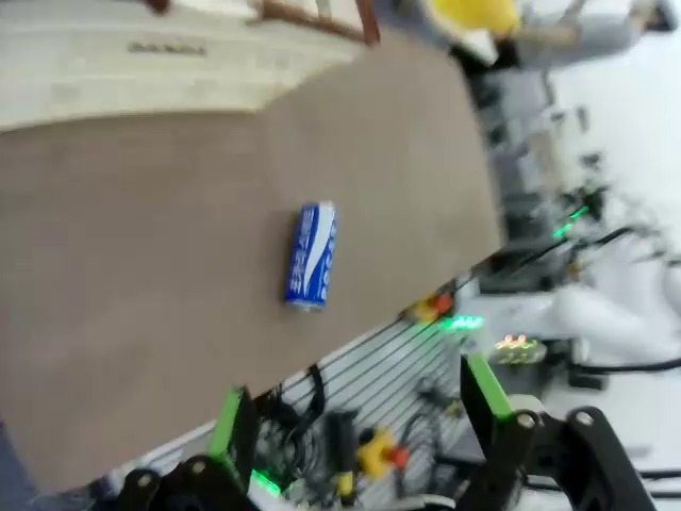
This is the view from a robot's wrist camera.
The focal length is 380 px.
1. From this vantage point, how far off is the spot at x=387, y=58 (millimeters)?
730
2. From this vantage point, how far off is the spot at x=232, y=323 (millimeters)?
427
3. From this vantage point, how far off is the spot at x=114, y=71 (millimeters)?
246
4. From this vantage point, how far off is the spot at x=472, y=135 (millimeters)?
1029
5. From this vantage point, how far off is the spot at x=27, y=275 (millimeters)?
263
